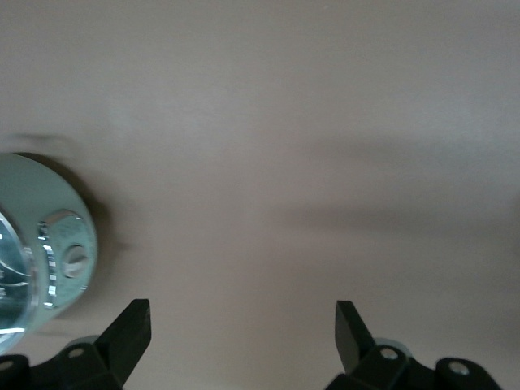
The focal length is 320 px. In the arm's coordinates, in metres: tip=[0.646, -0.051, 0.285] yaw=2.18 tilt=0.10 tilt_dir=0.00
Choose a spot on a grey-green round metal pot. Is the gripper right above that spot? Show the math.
Grey-green round metal pot: at (47, 231)
Spot straight below the gripper: (266, 208)
Gap right in the image ≈ -0.248 m
Gap up in the image ≈ -0.005 m
Image right, in the arm's axes = (cos(yaw), sin(yaw)) = (cos(2.18), sin(2.18)) = (-0.572, 0.820)
Image up, in the arm's axes = (-sin(yaw), cos(yaw)) = (-0.820, -0.572)
Move = gap right × image right + gap up × image up = -0.248 × (-0.572, 0.820) + (-0.005) × (-0.820, -0.572) = (0.146, -0.200) m
Target = tip + move = (0.646, -0.051) + (0.146, -0.200) = (0.792, -0.251) m
Length of the move = √(0.146² + (-0.200)²) = 0.248 m
Lined up (within 0.02 m)? 0.248 ≥ 0.02, so no
